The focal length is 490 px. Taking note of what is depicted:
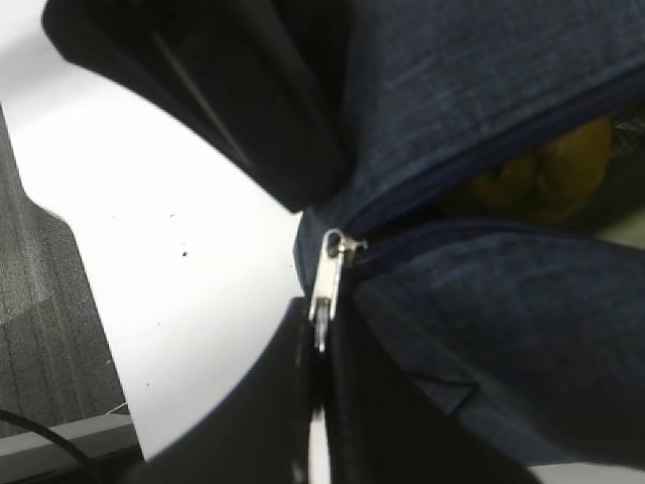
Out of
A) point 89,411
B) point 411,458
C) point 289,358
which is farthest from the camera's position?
point 89,411

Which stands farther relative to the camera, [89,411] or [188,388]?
[89,411]

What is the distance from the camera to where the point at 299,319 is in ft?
0.34

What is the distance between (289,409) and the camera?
0.07m

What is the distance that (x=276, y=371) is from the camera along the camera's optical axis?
0.08 meters

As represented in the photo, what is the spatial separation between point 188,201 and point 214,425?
0.30 metres

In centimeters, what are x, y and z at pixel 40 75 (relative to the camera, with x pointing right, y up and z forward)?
(-25.7, 13.4, 45.2)

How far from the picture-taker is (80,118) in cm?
41.6

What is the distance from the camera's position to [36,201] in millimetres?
383

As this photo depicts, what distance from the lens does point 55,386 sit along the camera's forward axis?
1182 mm

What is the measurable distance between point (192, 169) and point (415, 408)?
323 mm

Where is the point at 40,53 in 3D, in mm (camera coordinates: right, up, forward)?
(-265, 158, 466)

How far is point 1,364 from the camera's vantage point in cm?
124.0

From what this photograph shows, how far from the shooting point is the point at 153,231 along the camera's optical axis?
1.148 ft

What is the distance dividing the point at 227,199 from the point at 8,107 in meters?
0.24

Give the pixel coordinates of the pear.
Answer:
(549,176)

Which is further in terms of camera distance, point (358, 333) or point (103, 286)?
point (103, 286)

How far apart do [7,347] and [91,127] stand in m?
1.12
